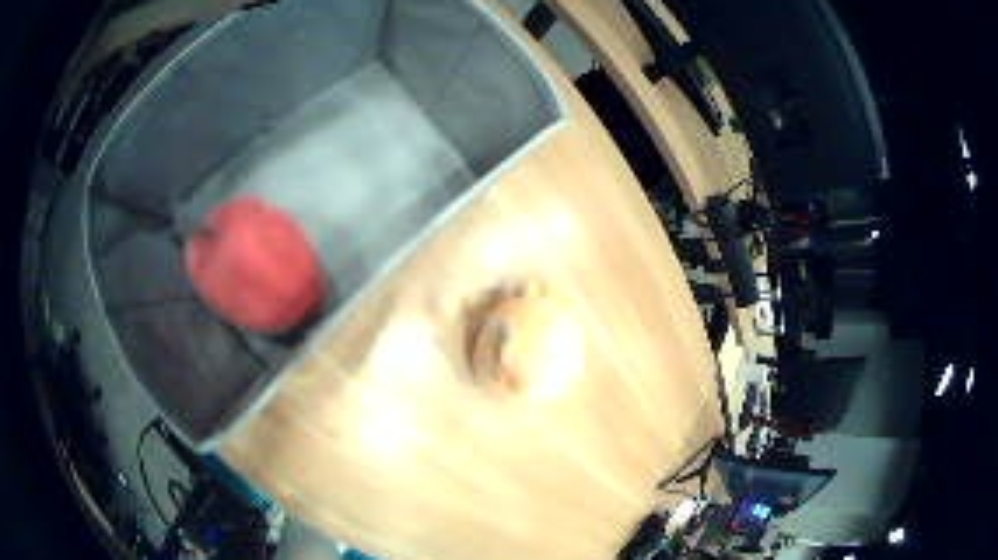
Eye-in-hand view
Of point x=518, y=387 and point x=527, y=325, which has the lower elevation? Point x=527, y=325.
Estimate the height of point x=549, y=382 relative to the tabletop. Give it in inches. Approx. 3.9 in.
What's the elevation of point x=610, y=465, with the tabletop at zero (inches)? Approx. 0.0 in.
